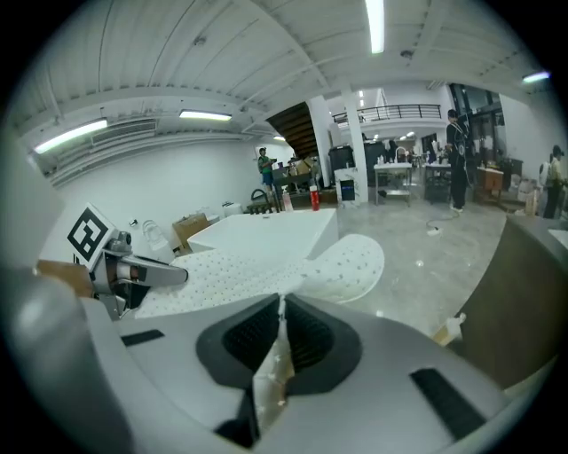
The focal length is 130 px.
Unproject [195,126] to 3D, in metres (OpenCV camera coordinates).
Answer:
(-2.336, -2.639, 2.532)

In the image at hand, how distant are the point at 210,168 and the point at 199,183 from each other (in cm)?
59.1

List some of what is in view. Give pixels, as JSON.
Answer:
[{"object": "bath mat", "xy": [265, 271]}]

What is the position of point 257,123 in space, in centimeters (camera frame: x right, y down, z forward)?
(-85.8, -312.4, 331.4)

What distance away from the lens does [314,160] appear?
3760 millimetres

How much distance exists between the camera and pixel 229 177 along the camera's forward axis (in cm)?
389.2

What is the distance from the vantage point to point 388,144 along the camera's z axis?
9.577 ft

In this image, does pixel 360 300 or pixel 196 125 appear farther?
pixel 196 125

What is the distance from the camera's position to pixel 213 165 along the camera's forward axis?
340.2cm

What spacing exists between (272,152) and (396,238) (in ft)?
18.903

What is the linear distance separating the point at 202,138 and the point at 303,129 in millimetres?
2994

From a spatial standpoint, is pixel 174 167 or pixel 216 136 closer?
pixel 174 167

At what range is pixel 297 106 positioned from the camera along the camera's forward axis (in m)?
2.902

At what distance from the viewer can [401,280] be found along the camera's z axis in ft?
2.841

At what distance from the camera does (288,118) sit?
3.309 meters

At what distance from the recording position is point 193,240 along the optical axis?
4.002 feet

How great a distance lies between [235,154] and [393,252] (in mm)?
4844

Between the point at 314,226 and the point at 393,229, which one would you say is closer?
the point at 314,226
